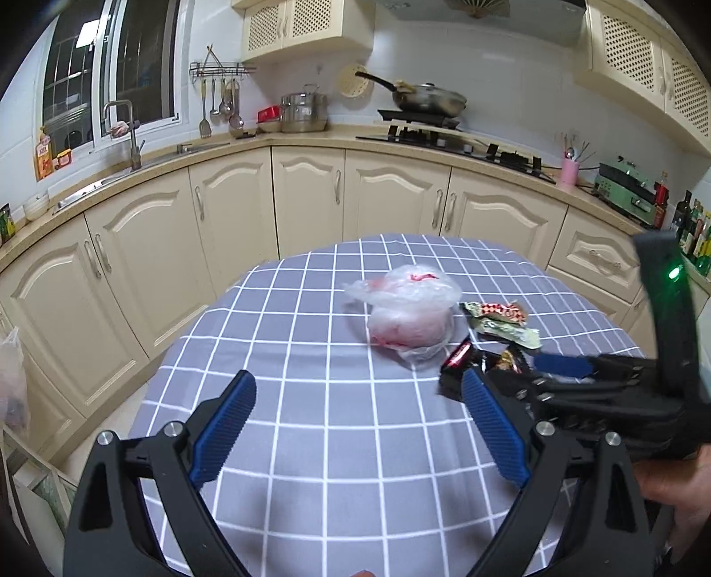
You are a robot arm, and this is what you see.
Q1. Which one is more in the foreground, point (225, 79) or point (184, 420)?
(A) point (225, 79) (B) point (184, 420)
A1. (B) point (184, 420)

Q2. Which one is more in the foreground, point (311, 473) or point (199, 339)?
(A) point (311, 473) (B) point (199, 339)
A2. (A) point (311, 473)

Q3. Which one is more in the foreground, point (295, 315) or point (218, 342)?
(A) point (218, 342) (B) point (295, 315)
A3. (A) point (218, 342)

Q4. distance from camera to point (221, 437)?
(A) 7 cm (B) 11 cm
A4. (A) 7 cm

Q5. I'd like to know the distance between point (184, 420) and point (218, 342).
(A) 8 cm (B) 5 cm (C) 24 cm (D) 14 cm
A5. (A) 8 cm

